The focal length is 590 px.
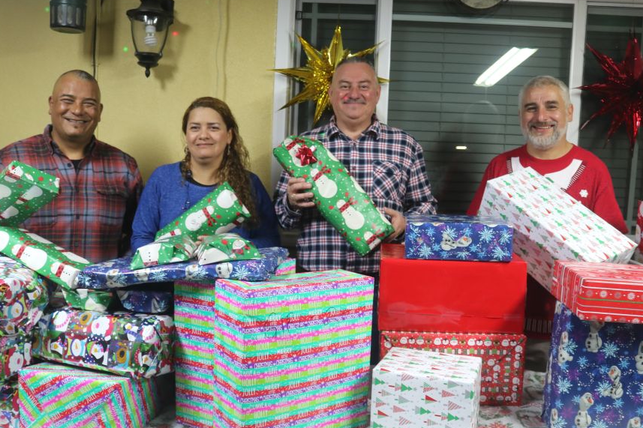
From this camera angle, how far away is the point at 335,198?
6.85 ft

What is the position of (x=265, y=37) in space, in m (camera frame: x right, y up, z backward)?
(-0.28, 0.90, -2.98)

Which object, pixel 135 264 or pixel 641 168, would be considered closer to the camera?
pixel 135 264

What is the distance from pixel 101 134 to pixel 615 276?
2.52m

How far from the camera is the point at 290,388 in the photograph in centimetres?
144

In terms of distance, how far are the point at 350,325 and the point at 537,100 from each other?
1.49 m

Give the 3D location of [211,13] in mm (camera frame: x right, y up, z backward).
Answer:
(-557, 1021, -2977)

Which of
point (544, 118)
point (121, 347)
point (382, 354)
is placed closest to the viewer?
point (121, 347)

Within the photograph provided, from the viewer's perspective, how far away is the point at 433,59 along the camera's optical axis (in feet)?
10.0

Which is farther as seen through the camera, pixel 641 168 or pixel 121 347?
pixel 641 168

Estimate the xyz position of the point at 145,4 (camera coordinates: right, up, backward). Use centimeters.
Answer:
(-82, 98, -272)

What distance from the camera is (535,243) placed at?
1.75 m

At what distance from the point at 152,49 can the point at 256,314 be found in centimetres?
188

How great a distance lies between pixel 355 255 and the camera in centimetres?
239

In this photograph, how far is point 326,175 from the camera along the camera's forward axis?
82.9 inches

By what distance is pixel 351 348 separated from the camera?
1.54 metres

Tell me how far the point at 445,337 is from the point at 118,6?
2364 millimetres

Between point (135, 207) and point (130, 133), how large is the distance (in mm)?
618

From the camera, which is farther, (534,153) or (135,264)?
(534,153)

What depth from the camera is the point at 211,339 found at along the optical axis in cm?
151

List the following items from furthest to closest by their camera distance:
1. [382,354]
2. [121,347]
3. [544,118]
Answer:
[544,118]
[382,354]
[121,347]

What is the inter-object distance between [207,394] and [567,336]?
94cm

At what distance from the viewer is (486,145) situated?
10.1ft
